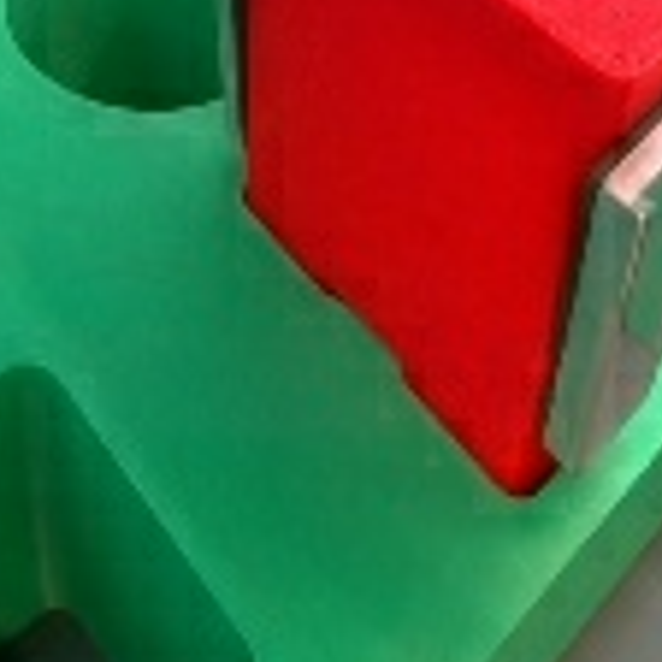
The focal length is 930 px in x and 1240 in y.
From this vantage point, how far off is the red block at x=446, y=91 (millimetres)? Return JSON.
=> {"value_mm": 120}
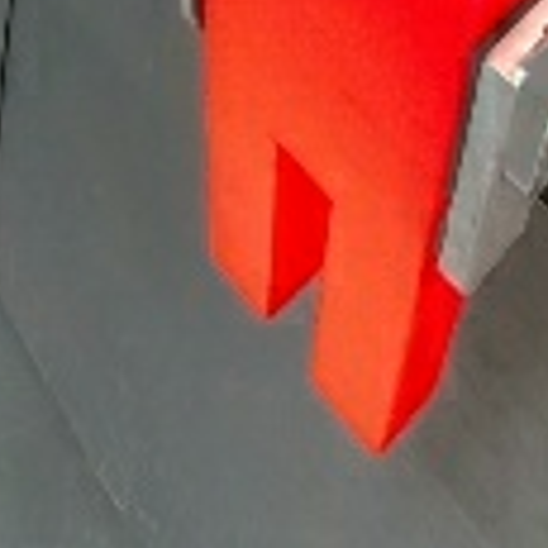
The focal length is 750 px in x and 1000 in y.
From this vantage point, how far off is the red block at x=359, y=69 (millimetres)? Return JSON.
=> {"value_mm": 126}
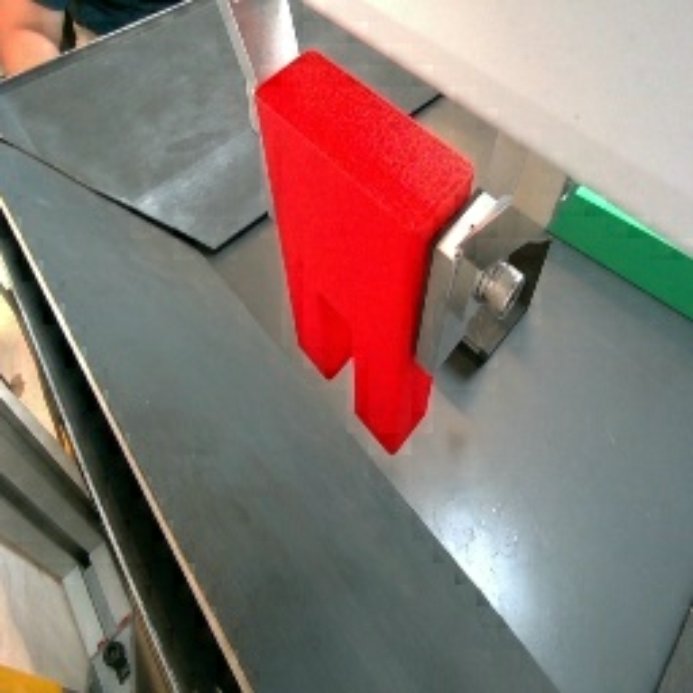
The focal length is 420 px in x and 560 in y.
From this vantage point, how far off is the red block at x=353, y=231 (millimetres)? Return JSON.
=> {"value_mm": 121}
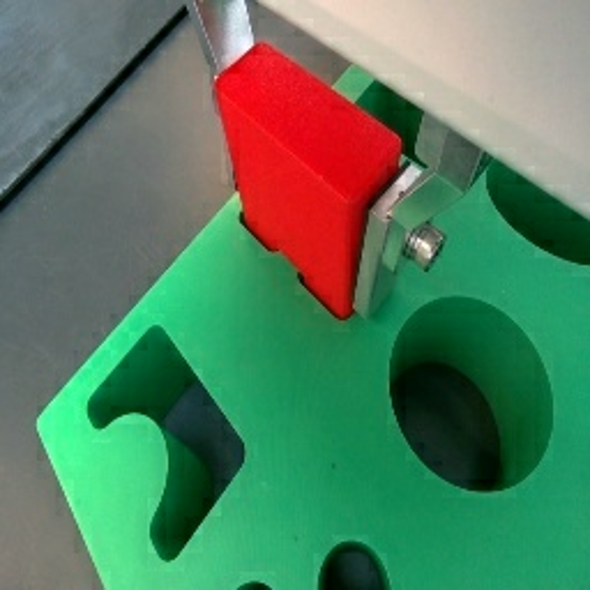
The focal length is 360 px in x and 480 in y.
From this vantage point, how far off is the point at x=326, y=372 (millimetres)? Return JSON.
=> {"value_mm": 133}
